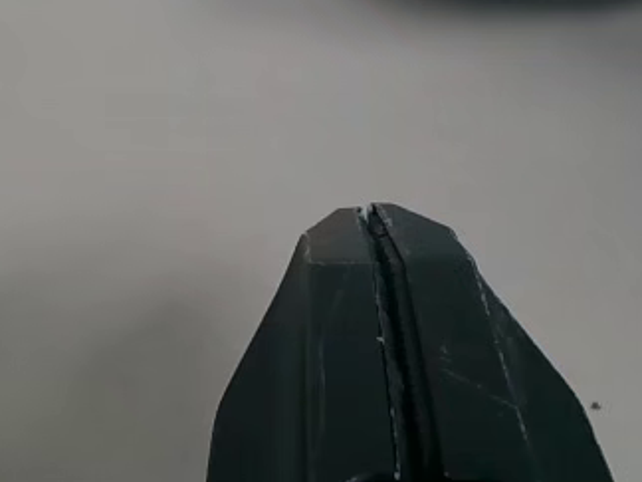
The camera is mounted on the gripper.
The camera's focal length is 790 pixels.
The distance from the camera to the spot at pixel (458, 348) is 2.7 inches.
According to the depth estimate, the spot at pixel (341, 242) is 3.2 inches from the camera.
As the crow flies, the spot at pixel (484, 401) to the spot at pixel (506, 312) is 0.4 inches.
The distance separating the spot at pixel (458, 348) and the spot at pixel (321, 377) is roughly 0.5 inches.
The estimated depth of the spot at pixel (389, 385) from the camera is 2.6 inches.
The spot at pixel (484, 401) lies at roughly 2.6 inches from the camera.
